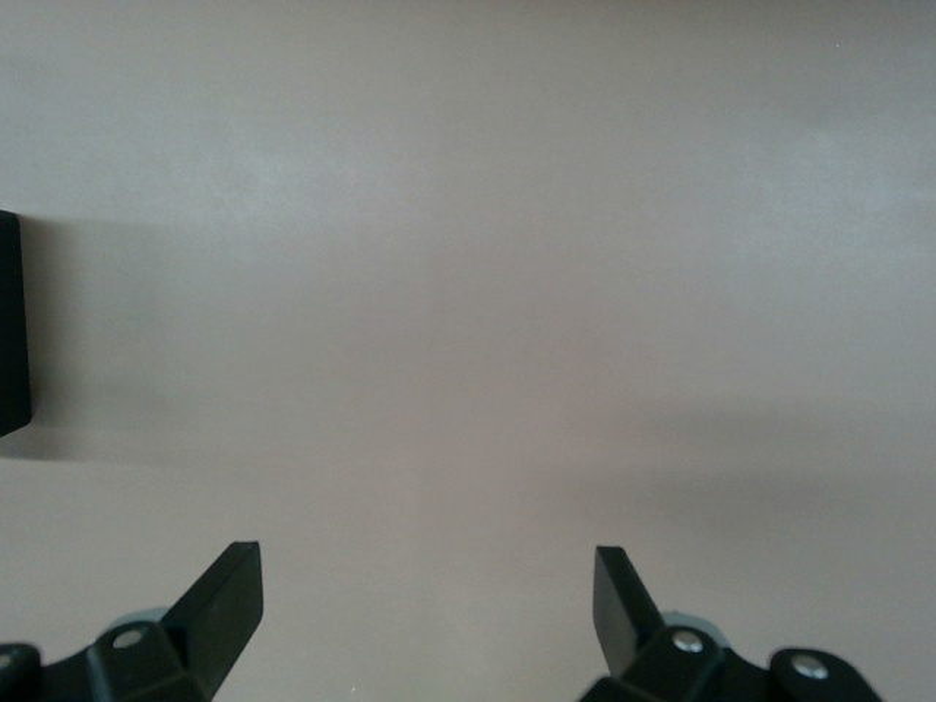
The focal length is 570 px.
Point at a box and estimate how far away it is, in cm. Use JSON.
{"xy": [12, 322], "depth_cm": 55.9}
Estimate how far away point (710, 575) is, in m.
0.595
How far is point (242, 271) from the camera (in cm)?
56.5
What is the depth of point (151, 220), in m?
0.561
